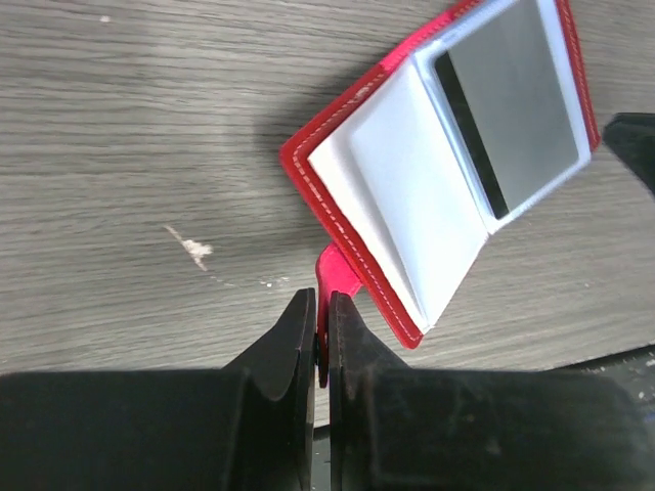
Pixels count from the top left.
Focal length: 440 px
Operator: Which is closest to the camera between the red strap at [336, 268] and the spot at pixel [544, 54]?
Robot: the red strap at [336, 268]
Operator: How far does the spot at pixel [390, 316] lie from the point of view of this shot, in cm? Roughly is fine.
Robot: 19 cm
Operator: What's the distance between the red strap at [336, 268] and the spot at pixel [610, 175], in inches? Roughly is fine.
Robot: 7 in
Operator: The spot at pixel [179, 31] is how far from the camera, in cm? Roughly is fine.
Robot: 15 cm
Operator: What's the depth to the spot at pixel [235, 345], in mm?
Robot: 192 mm
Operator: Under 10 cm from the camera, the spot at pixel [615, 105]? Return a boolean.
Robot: false
